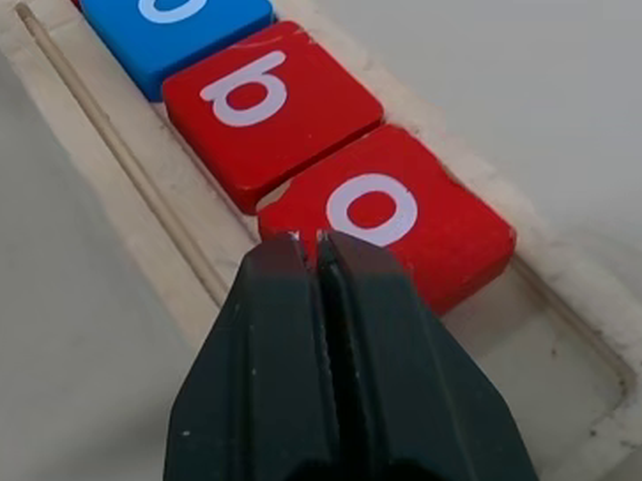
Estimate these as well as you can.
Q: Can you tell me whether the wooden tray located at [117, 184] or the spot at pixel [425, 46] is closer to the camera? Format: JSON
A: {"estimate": "wooden tray located at [117, 184]"}
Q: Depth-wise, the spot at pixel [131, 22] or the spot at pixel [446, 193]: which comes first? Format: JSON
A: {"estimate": "spot at pixel [446, 193]"}
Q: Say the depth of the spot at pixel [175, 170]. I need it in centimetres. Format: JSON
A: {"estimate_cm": 12.4}
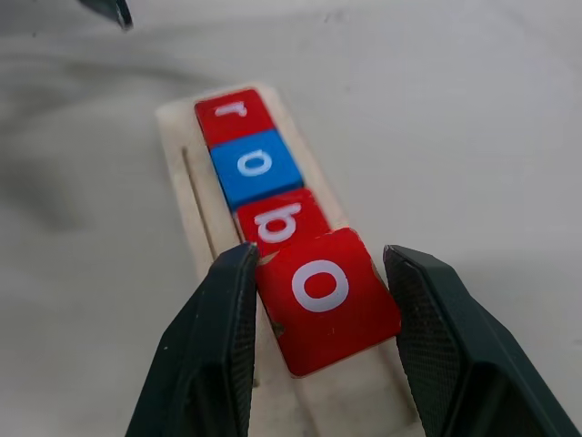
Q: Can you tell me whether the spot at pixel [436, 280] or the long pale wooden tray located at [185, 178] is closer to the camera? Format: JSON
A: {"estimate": "spot at pixel [436, 280]"}
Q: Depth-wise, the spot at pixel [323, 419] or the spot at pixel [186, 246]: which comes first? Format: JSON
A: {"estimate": "spot at pixel [323, 419]"}
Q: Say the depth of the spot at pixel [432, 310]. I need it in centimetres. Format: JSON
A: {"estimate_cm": 6.8}
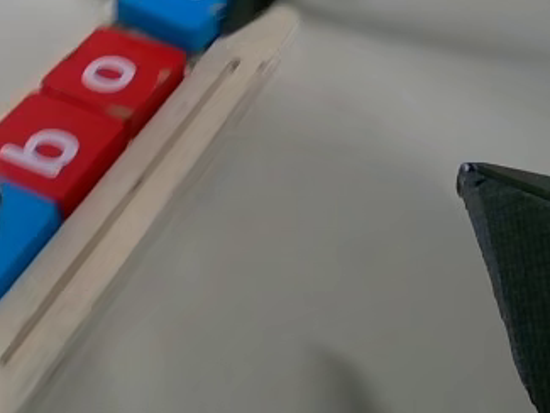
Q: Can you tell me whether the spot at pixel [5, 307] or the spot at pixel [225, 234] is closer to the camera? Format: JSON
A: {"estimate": "spot at pixel [5, 307]"}
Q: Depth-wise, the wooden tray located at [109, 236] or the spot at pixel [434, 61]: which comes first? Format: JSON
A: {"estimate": "wooden tray located at [109, 236]"}
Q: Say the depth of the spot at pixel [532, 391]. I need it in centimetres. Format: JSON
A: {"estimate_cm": 9.2}
